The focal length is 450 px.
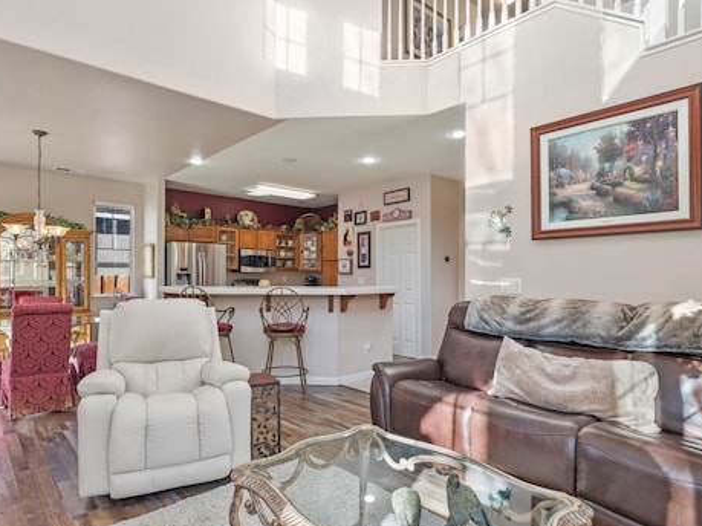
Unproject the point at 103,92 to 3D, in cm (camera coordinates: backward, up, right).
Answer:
(-342, 132, -192)

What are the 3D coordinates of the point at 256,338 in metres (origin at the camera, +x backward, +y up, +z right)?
(-4.96, -0.86, -1.07)

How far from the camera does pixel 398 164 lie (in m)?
6.01

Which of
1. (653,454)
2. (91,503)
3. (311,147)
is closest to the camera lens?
(653,454)

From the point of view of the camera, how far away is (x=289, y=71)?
4141 millimetres

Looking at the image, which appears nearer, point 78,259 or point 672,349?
point 672,349

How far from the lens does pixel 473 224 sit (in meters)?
3.92

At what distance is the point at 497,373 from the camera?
275 cm

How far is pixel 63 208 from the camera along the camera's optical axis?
6.01 metres

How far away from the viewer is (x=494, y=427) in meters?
2.36

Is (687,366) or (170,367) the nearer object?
(687,366)

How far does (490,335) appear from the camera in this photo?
3.07 meters

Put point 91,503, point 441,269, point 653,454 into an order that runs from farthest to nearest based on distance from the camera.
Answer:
1. point 441,269
2. point 91,503
3. point 653,454

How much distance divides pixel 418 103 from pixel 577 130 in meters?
1.50

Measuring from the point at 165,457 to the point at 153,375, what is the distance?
0.63 metres

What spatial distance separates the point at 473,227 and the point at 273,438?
2379 mm

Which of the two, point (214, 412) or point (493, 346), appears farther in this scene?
point (493, 346)

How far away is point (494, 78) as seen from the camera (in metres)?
3.81

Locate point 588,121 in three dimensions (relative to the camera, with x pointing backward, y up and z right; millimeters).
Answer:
(-3232, 991, 1662)

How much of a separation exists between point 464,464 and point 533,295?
80.9 inches

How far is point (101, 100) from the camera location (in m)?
3.57

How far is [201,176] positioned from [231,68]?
3.28m

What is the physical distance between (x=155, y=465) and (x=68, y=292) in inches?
181
